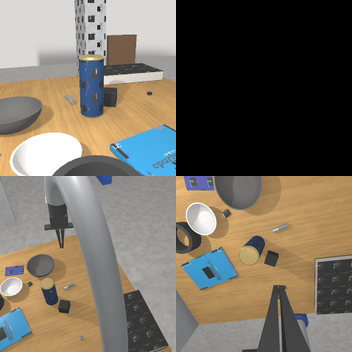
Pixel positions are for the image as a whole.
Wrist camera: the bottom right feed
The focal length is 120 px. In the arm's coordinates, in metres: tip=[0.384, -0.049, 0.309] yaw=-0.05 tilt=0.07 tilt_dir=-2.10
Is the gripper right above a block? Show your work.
Block: at (271, 258)
Going straight down, the gripper lands at: (279, 237)
Error right in the picture ≈ -0.022 m
Error up in the picture ≈ -0.064 m
Picture right, in the arm's axes = (cos(yaw), sin(yaw)) = (cos(-0.05), sin(-0.05)) = (0.999, -0.050)
Picture up, in the arm's axes = (-sin(yaw), cos(yaw)) = (0.050, 0.999)
Move = error right × picture right + error up × picture up = -0.022 × (0.999, -0.050) + (-0.064) × (0.050, 0.999) = (-0.025, -0.063) m
Target = tip + move = (0.384, -0.049) + (-0.025, -0.063) = (0.359, -0.112) m
Distance to move = √((-0.025)² + (-0.063)²) = 0.068 m
Lined up (within 0.02 m)? 0.068 ≥ 0.02, so no
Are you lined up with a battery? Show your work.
Battery: at (279, 227)
Going straight down, the gripper lands at: (279, 237)
Error right in the picture ≈ 0.002 m
Error up in the picture ≈ 0.032 m
Picture right, in the arm's axes = (cos(yaw), sin(yaw)) = (cos(-0.05), sin(-0.05)) = (0.999, -0.050)
Picture up, in the arm's axes = (-sin(yaw), cos(yaw)) = (0.050, 0.999)
Move = error right × picture right + error up × picture up = 0.002 × (0.999, -0.050) + 0.032 × (0.050, 0.999) = (0.004, 0.032) m
Target = tip + move = (0.384, -0.049) + (0.004, 0.032) = (0.388, -0.017) m
Distance to move = √(0.004² + 0.032²) = 0.032 m
Lined up (within 0.02 m)? 0.032 ≥ 0.02, so no
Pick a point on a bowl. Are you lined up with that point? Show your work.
Bowl: at (238, 190)
Going straight down, the gripper lands at: (279, 237)
Error right in the picture ≈ -0.123 m
Error up in the picture ≈ 0.134 m
Picture right, in the arm's axes = (cos(yaw), sin(yaw)) = (cos(-0.05), sin(-0.05)) = (0.999, -0.050)
Picture up, in the arm's axes = (-sin(yaw), cos(yaw)) = (0.050, 0.999)
Move = error right × picture right + error up × picture up = -0.123 × (0.999, -0.050) + 0.134 × (0.050, 0.999) = (-0.116, 0.140) m
Target = tip + move = (0.384, -0.049) + (-0.116, 0.140) = (0.268, 0.091) m
Distance to move = √((-0.116)² + 0.140²) = 0.182 m
Lined up (within 0.02 m)? 0.182 ≥ 0.02, so no
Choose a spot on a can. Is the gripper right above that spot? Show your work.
Can: at (252, 251)
Going straight down, the gripper lands at: (279, 237)
Error right in the picture ≈ -0.064 m
Error up in the picture ≈ -0.007 m
Picture right, in the arm's axes = (cos(yaw), sin(yaw)) = (cos(-0.05), sin(-0.05)) = (0.999, -0.050)
Picture up, in the arm's axes = (-sin(yaw), cos(yaw)) = (0.050, 0.999)
Move = error right × picture right + error up × picture up = -0.064 × (0.999, -0.050) + (-0.007) × (0.050, 0.999) = (-0.064, -0.004) m
Target = tip + move = (0.384, -0.049) + (-0.064, -0.004) = (0.320, -0.053) m
Distance to move = √((-0.064)² + (-0.004)²) = 0.064 m
Lined up (within 0.02 m)? 0.064 ≥ 0.02, so no
